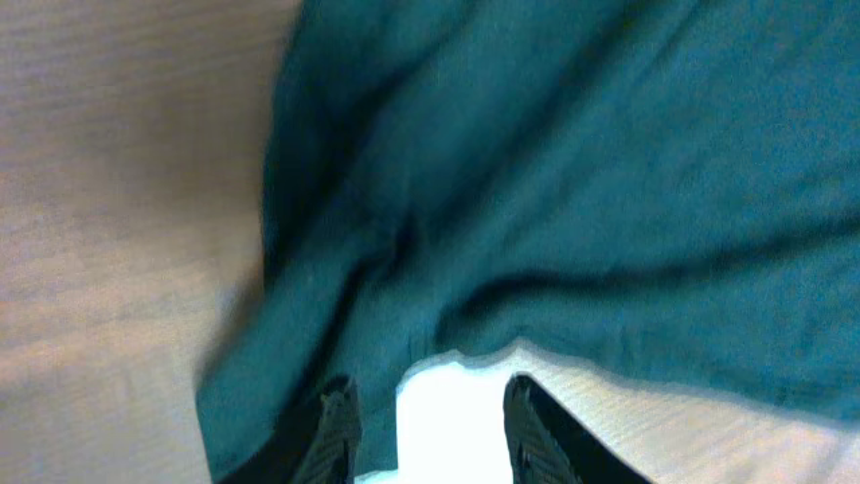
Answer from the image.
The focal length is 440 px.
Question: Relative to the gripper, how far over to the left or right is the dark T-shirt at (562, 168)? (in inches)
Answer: 2 inches to the right

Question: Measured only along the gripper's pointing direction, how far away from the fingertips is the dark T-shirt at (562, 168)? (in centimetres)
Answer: 12 centimetres

